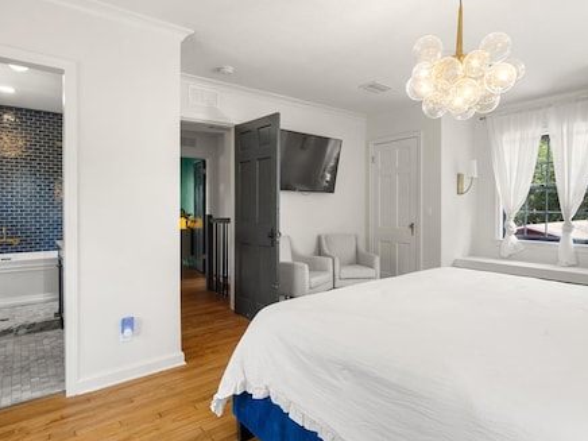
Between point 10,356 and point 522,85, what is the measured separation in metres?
5.55

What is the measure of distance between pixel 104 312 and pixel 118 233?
55 cm

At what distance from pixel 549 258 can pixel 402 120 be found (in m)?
2.54

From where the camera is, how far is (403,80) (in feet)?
12.7

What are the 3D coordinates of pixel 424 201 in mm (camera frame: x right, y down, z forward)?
(1745, -256, 4747)

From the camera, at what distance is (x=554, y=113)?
161 inches

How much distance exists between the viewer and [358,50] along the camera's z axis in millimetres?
3176

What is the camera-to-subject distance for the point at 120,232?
2.71 metres

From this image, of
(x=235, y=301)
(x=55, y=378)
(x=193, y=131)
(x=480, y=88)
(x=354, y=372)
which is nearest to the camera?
(x=354, y=372)

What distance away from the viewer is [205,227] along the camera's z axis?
6.06 m

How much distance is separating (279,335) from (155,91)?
7.01 ft

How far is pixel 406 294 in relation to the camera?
2.08 meters

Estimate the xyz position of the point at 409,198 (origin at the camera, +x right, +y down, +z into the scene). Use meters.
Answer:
(1.60, -0.30, 4.93)

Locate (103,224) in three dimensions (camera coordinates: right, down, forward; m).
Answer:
(-1.33, 0.02, 2.63)

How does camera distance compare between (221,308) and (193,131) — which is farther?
(193,131)

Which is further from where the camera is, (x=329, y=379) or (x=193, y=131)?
(x=193, y=131)

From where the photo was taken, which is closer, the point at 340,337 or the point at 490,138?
the point at 340,337

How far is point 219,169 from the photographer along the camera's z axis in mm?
5997

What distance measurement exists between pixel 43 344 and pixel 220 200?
2.88 meters

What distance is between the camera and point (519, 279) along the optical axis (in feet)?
8.02

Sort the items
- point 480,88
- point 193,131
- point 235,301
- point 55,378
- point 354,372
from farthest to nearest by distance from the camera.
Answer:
point 193,131
point 235,301
point 55,378
point 480,88
point 354,372

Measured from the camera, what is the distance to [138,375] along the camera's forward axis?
2782mm

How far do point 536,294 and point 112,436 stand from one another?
252 centimetres
